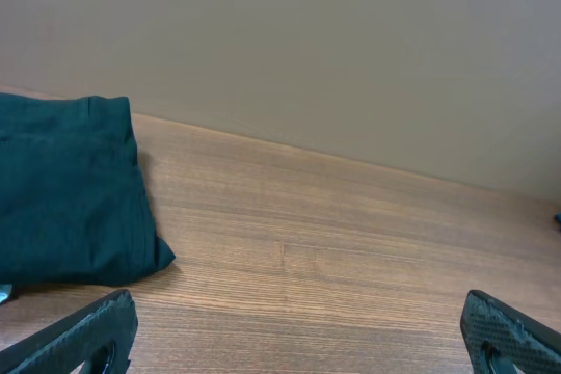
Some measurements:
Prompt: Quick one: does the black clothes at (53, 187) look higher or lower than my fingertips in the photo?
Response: higher

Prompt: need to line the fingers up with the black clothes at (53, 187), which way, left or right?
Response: left

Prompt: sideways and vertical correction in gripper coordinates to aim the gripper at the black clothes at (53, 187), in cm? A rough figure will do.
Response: 20 cm left, then 5 cm down

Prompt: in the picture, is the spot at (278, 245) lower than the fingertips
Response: no

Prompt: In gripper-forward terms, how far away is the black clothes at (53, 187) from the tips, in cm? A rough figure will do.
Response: 17 cm

